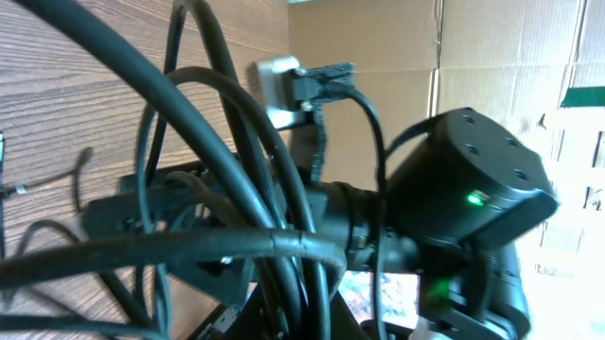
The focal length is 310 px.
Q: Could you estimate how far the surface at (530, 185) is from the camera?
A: Close to 153 millimetres.
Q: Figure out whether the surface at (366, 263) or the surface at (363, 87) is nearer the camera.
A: The surface at (366, 263), by the look of it.
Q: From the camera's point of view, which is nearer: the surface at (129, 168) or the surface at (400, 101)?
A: Closer: the surface at (129, 168)
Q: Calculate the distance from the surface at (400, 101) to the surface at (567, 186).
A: About 498 millimetres apart.
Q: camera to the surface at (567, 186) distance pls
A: The depth is 815 millimetres.
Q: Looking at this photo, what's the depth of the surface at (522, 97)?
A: It's about 806 millimetres away.
